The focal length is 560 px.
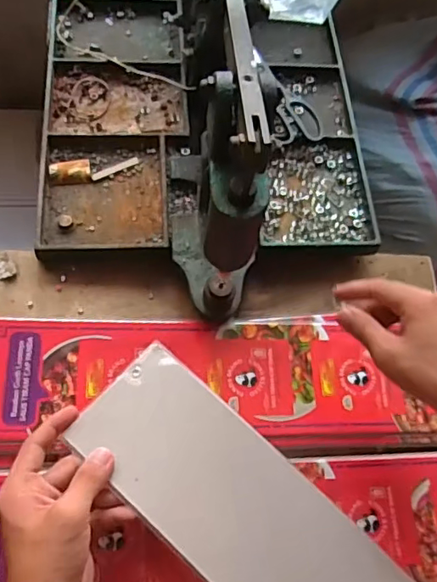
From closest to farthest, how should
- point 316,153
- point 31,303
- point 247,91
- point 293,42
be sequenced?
point 247,91 < point 31,303 < point 316,153 < point 293,42

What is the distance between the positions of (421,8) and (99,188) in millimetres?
1354

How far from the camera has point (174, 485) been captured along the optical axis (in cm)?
43.8

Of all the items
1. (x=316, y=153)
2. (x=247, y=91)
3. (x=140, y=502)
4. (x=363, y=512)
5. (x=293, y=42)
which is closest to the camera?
(x=247, y=91)

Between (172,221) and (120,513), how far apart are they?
0.285 m

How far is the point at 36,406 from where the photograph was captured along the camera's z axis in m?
0.497

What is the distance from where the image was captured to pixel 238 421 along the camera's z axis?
467 millimetres

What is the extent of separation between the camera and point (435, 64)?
4.349 feet

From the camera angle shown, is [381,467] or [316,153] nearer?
[381,467]

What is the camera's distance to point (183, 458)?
450 millimetres

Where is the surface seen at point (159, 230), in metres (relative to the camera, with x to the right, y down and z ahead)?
(-0.062, -0.064, 0.590)

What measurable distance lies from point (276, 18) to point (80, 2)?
0.840 feet

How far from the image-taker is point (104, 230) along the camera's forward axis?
1.923ft

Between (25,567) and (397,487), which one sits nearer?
(25,567)

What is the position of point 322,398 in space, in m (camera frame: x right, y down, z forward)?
(0.100, 0.103, 0.536)

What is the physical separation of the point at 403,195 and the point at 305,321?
2.678 feet

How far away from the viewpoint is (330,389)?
1.770 feet

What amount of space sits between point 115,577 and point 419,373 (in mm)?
287

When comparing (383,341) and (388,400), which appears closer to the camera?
(383,341)

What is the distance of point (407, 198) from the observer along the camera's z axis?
1.273 metres

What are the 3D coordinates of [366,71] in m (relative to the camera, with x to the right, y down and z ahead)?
(0.367, -0.544, 1.380)

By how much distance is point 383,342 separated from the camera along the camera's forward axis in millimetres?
433
